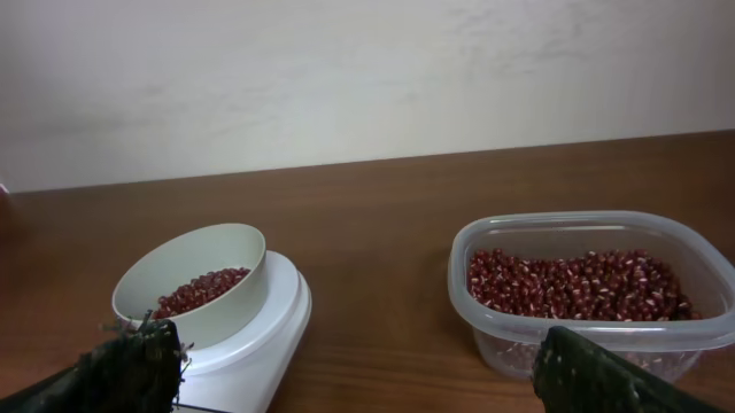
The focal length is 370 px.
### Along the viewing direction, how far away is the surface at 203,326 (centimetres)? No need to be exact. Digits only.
26

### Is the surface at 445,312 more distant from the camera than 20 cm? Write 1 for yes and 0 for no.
1

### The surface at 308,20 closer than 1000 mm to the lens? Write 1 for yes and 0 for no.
1

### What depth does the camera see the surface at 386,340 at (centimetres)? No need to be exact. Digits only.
31

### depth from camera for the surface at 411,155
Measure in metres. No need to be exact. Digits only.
0.62

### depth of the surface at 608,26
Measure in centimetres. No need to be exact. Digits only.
47

